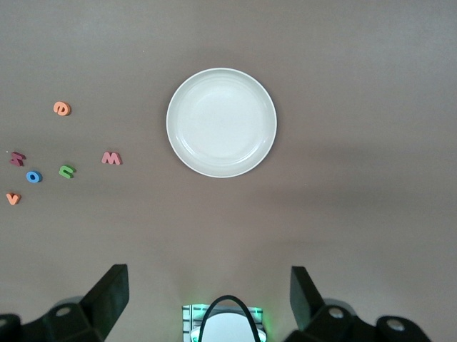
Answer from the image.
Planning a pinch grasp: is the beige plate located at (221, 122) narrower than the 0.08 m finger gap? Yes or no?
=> No
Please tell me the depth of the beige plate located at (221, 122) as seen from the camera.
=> Around 0.515 m
